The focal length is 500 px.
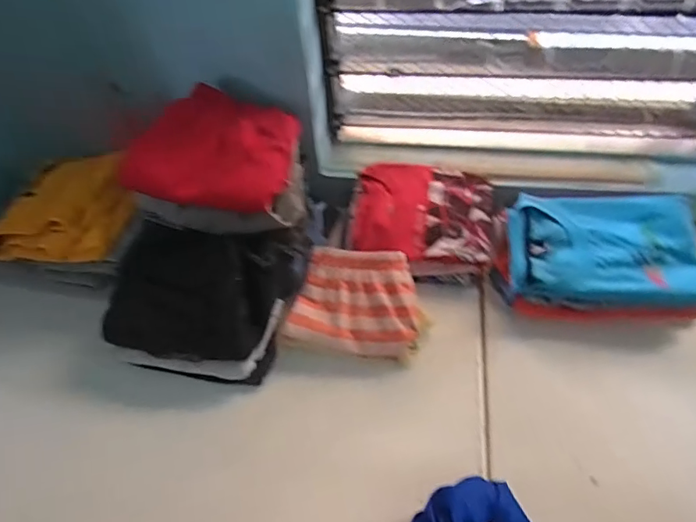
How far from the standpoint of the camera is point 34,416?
25.35 inches

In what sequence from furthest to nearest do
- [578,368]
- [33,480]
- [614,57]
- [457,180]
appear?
[614,57], [457,180], [578,368], [33,480]

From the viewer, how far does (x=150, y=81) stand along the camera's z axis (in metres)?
0.70

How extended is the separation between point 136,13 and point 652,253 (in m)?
0.76

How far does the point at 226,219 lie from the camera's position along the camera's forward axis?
67.7 centimetres

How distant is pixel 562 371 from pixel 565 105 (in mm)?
424

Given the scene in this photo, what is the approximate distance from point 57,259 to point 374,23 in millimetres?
570

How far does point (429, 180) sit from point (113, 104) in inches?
18.59

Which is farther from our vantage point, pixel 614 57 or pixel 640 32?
pixel 614 57

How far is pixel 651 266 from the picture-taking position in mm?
663

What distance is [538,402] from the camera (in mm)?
701

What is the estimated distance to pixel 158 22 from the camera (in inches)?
26.02

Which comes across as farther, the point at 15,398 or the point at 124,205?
the point at 124,205

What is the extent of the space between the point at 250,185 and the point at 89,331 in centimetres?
31.0

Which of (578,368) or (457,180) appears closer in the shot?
(578,368)

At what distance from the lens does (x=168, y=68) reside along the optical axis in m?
0.69

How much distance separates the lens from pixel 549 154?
81.4cm

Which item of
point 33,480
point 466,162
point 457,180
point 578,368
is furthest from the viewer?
point 466,162

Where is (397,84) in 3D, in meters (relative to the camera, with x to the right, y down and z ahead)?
(0.084, -0.298, 0.846)

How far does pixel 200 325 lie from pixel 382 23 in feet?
1.66

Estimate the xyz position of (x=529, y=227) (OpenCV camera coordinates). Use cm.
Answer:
(25.6, -4.7, 70.6)

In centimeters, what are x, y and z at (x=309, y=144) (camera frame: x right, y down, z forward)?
(-5.8, -17.6, 75.7)

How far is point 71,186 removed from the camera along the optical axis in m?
0.74
